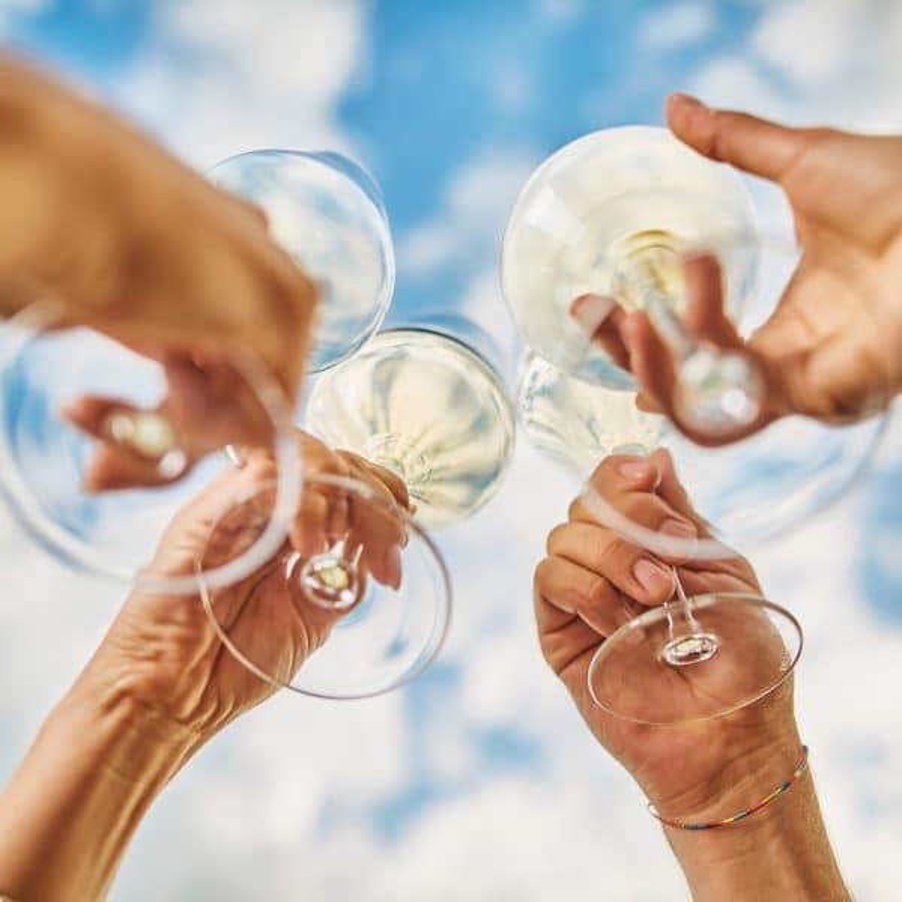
Estimate depth: the glass foot at pixel (695, 660).
About 59.8 cm.

longest dimension the glass foot at pixel (695, 660)
About 7.3 cm.

